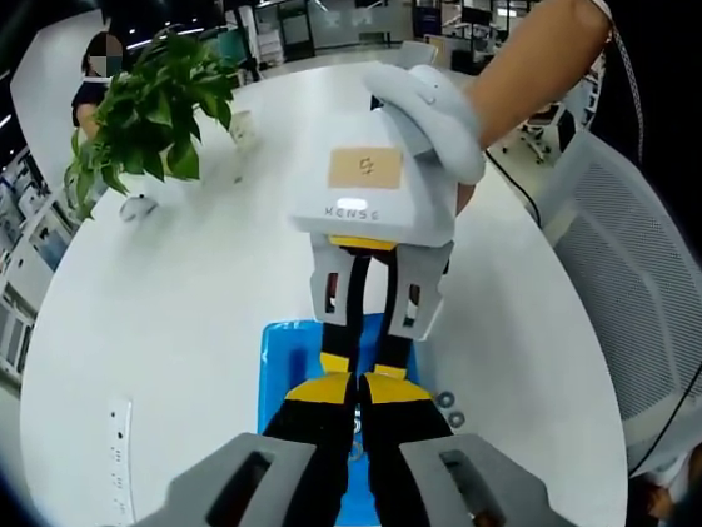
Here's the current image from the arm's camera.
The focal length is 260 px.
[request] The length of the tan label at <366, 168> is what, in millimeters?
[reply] 25mm
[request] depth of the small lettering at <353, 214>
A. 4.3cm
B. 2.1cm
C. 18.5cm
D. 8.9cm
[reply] D.
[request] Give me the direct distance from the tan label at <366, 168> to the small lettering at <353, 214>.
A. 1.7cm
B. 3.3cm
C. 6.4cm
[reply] A.
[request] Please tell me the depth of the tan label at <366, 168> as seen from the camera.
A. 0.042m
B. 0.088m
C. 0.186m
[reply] B.
